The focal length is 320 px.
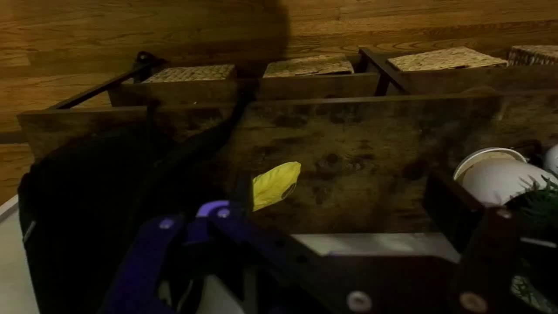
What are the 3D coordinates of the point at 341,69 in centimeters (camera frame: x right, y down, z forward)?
(19.6, -28.7, 104.0)

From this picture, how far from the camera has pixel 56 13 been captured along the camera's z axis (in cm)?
134.9

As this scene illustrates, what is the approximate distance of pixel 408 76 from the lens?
99.6 centimetres

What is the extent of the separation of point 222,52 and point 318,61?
45.0 centimetres

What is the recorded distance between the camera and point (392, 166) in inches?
28.73

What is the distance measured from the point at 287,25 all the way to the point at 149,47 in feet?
1.983

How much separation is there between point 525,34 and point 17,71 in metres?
2.210

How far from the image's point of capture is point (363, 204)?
781mm

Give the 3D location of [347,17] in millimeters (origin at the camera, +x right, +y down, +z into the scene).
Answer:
(269, -571, 1301)

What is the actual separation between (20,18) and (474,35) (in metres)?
1.909

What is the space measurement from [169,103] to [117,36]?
0.581 metres

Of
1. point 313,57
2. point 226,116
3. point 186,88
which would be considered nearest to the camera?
point 226,116

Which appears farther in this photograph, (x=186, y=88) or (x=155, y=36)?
(x=155, y=36)

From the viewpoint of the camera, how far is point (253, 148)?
727 millimetres

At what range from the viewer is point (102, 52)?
141.0cm

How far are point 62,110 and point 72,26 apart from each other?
2.923 feet

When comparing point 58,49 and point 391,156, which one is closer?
point 391,156

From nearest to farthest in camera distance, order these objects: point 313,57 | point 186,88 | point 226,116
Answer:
point 226,116 → point 186,88 → point 313,57

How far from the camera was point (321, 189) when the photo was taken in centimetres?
76.8

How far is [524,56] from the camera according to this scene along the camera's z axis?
1.233 metres

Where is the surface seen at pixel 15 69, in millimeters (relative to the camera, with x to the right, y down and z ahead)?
(-1214, -405, 1463)

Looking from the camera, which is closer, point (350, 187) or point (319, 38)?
point (350, 187)

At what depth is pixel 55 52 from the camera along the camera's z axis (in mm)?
1423
